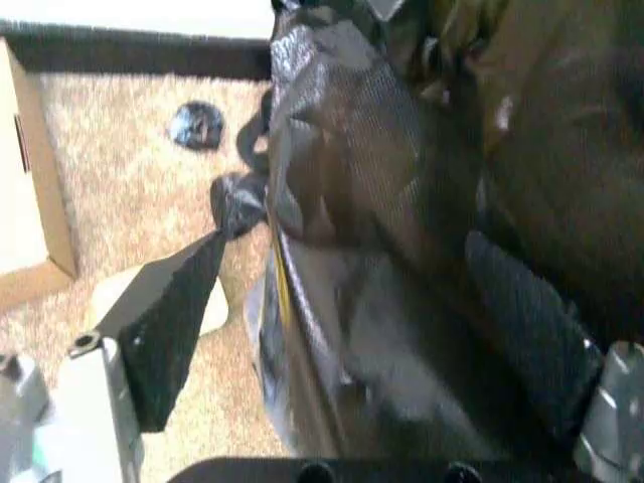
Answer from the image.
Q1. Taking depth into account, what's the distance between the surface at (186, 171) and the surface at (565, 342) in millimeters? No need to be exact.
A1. 395 mm

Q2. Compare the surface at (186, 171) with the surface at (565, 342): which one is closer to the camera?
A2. the surface at (565, 342)

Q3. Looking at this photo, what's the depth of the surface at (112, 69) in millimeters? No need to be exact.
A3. 388 mm

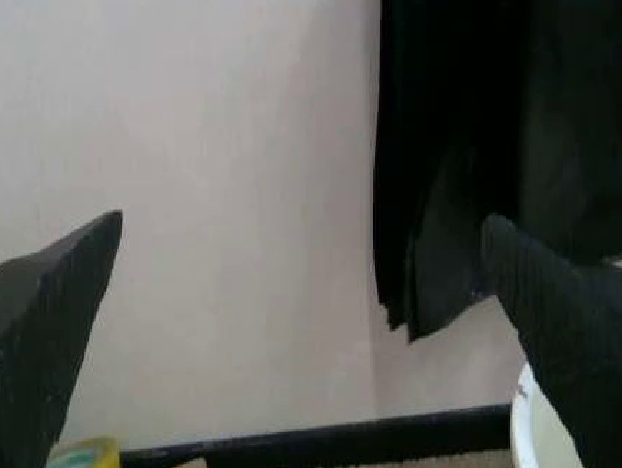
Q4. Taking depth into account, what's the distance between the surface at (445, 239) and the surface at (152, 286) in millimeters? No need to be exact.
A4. 318 mm

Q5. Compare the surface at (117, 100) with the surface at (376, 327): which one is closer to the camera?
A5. the surface at (117, 100)

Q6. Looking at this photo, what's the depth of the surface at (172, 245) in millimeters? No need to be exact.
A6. 500 mm

